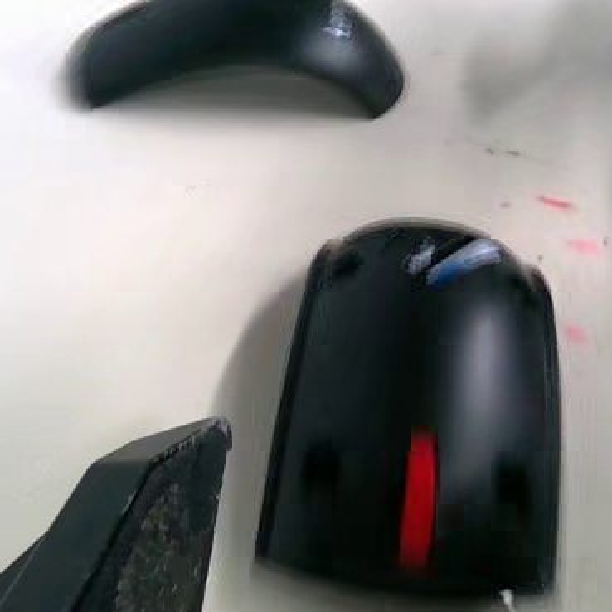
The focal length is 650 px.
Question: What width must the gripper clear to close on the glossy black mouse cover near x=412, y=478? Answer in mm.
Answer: 61 mm

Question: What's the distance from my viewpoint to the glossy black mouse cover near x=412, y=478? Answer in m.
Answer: 0.120 m

